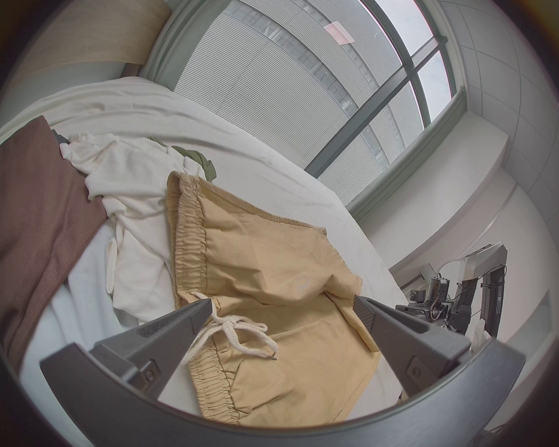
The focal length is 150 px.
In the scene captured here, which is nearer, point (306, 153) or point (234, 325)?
point (234, 325)

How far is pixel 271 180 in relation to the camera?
0.540m

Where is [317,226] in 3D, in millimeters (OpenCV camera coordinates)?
(133, 10, 528)

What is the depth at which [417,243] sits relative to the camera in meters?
1.417

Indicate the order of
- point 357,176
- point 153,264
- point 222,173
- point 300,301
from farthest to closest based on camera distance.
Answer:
point 357,176 → point 222,173 → point 300,301 → point 153,264

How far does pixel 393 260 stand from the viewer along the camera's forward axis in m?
1.579

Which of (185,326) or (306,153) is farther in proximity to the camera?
(306,153)

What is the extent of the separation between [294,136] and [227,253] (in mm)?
1305

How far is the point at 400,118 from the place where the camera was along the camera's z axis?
1119 mm

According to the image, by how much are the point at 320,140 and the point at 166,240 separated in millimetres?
1478

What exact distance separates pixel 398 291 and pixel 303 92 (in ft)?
5.102

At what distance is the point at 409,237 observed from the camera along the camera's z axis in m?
1.496

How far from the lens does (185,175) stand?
5.90 inches

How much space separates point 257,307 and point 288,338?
0.237 feet

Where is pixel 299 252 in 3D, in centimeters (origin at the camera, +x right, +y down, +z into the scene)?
(4.8, 6.8, 34.9)

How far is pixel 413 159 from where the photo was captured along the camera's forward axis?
1.384m

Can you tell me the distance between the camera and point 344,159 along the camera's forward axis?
1354mm

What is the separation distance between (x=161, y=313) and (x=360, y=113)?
1.703m

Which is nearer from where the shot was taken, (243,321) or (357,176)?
(243,321)

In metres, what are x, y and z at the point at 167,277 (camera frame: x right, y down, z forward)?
(-0.108, 0.052, 0.121)

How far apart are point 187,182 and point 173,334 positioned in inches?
5.94

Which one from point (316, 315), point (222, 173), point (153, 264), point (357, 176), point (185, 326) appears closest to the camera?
point (185, 326)

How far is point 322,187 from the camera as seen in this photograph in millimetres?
1289
